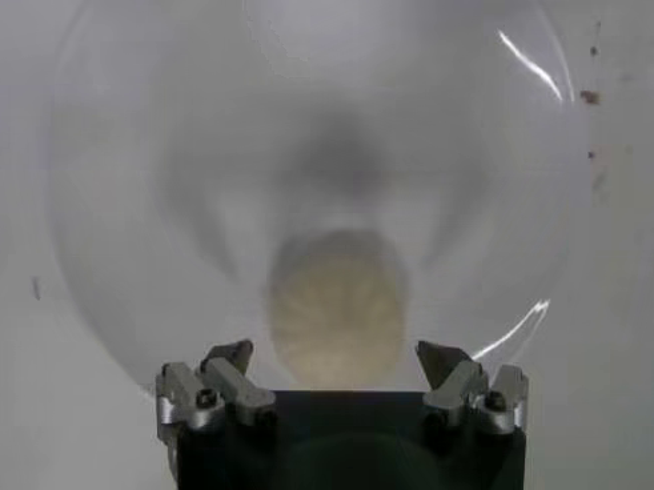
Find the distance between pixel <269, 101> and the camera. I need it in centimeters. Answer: 26 cm from the camera.
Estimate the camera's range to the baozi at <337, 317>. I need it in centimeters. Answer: Approximately 28 cm.
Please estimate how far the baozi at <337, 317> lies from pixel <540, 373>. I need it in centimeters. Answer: It comes to 16 cm.
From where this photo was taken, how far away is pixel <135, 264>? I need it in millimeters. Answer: Roughly 249 mm from the viewpoint.
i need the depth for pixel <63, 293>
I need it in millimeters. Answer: I'd estimate 251 mm.
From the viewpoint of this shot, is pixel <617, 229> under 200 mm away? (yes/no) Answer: No.
